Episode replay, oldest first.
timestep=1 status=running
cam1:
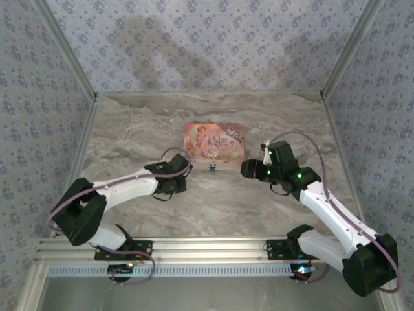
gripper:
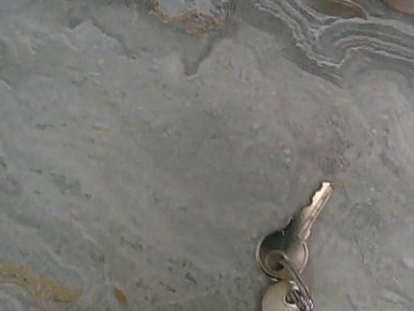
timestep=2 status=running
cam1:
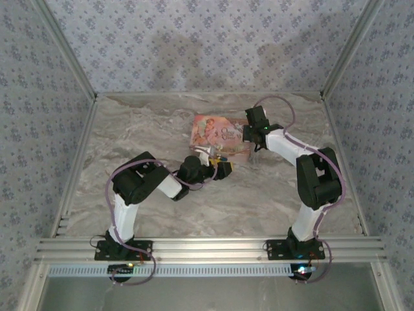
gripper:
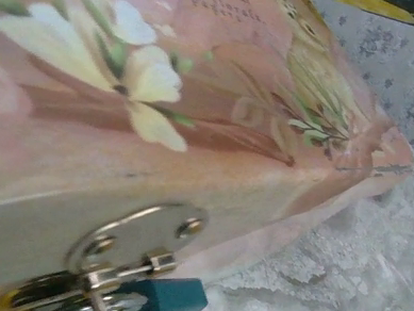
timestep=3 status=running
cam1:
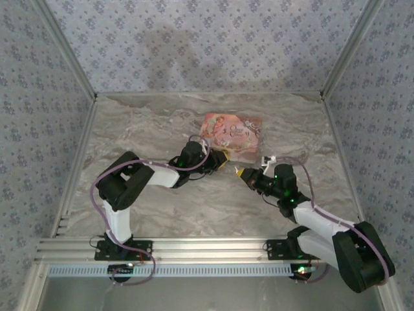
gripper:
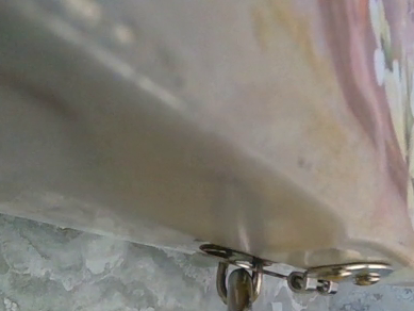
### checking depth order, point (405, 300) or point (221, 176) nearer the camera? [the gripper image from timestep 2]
Looks like point (221, 176).

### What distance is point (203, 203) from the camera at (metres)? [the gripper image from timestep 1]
Maybe 0.112 m.

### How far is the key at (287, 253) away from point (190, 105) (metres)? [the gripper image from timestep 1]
approx 0.048 m

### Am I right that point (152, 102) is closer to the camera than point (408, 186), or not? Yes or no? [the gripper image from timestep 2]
yes

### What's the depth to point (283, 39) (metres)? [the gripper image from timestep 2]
Somewhere near 0.119 m.

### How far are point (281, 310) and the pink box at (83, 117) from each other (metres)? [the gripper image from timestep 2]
The distance is about 0.155 m.

